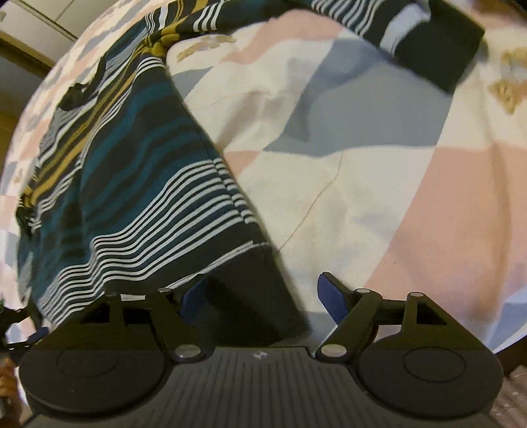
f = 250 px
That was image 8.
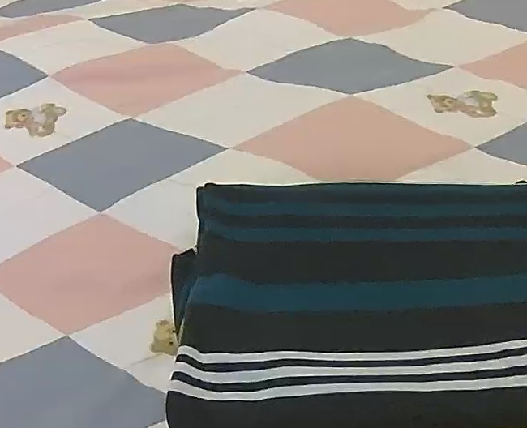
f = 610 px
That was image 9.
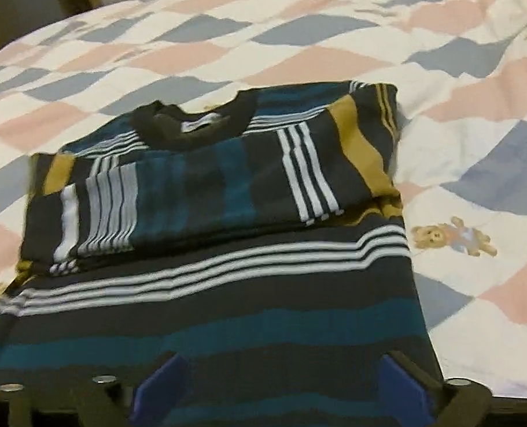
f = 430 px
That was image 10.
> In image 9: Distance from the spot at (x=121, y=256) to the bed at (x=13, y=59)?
14.9 inches or so.
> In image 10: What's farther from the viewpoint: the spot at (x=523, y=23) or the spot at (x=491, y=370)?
Farther: the spot at (x=523, y=23)
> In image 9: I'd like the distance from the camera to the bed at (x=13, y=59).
That's 29.3 inches.
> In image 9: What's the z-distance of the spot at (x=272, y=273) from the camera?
Looks like 18.5 inches.
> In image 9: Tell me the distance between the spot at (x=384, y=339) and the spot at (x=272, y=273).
It's about 4.2 inches.
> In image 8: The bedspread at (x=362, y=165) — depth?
Roughly 6.5 inches.
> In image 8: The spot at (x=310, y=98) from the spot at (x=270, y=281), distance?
Best guess: 6.1 inches.
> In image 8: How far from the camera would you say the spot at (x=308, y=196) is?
Depth: 7.0 inches.
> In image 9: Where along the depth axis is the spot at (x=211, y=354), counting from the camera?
That's 16.2 inches.
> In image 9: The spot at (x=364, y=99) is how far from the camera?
Looks like 25.1 inches.
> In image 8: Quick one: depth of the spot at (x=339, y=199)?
Maybe 6.6 inches.
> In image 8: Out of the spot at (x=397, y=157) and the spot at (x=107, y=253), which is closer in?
The spot at (x=397, y=157), by the look of it.
